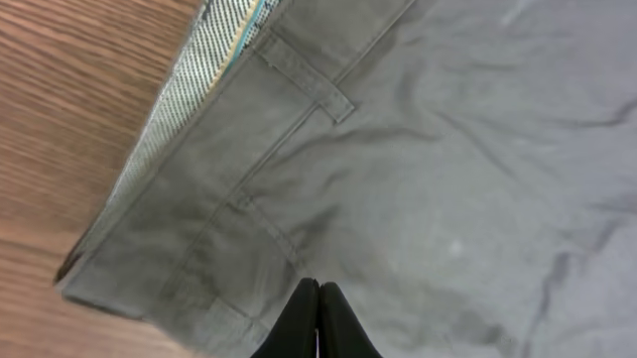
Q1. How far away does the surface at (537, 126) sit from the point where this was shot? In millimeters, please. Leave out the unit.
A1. 154

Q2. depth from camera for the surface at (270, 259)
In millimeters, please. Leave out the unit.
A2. 170

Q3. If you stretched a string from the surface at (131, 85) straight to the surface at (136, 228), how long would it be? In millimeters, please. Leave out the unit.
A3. 65

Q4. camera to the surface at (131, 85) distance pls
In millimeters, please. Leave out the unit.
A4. 149

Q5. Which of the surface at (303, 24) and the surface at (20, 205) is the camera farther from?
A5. surface at (20, 205)

